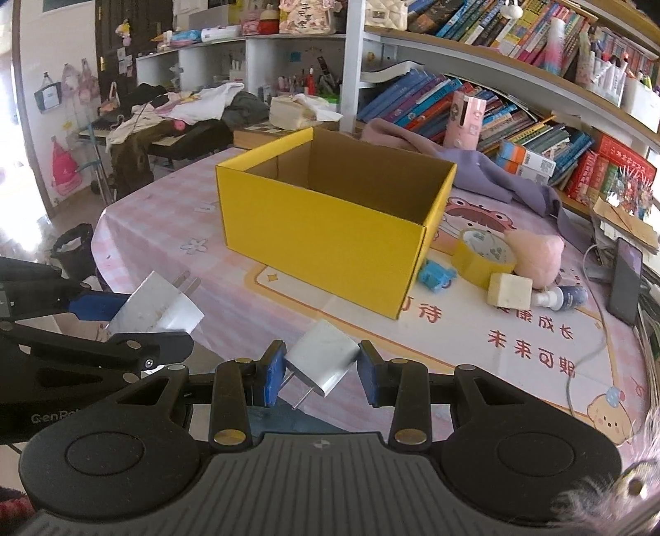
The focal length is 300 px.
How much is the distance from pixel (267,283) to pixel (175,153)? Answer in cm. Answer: Approximately 59 cm
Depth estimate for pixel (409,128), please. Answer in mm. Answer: Approximately 745 mm
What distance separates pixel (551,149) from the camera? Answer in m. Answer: Approximately 0.56 m
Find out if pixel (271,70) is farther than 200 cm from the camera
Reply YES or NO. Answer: NO
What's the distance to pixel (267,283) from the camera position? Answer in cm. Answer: Approximately 35 cm
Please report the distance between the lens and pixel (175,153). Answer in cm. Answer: Approximately 71 cm
